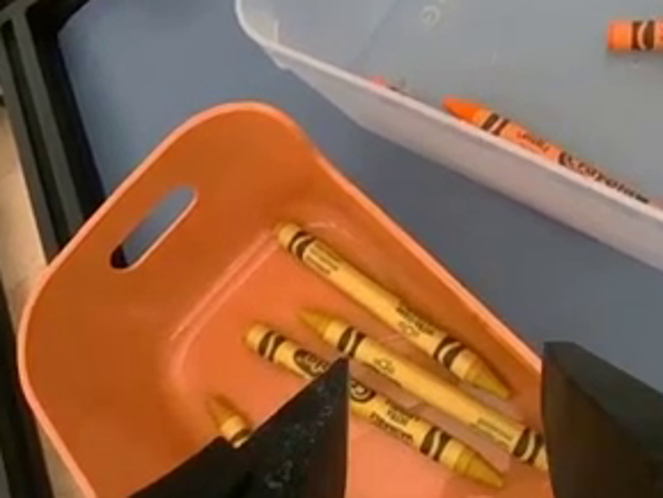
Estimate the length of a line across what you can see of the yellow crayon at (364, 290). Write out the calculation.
Physical span ≈ 9.2 cm
Opposite edges: (279, 228), (509, 395)
Span in the image = √((509 - 279)² + (395 - 228)²) = 284 px
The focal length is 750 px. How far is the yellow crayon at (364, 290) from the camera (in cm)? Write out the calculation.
Depth = focal length · physical span / span in the image = 750 · 9.2 / 284 = 24.3 cm
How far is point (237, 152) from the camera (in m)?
0.220
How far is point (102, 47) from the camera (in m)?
0.306
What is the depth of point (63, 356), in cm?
21.7
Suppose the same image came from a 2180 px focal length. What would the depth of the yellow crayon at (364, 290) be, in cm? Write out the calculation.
Depth = focal length · physical span / span in the image = 2180 · 9.2 / 284 = 70.6 cm
